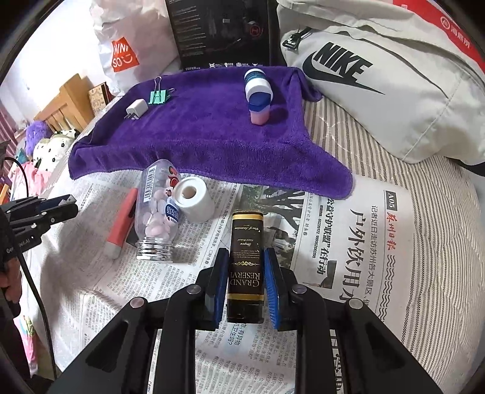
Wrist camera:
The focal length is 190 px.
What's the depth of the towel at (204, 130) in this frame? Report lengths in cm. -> Around 21.1 centimetres
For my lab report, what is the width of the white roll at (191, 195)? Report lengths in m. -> Around 0.025 metres
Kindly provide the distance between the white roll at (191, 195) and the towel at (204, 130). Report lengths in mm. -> Around 106 millimetres
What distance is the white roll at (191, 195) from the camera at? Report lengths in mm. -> Around 146 millimetres
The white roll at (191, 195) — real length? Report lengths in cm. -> Around 3.9 centimetres
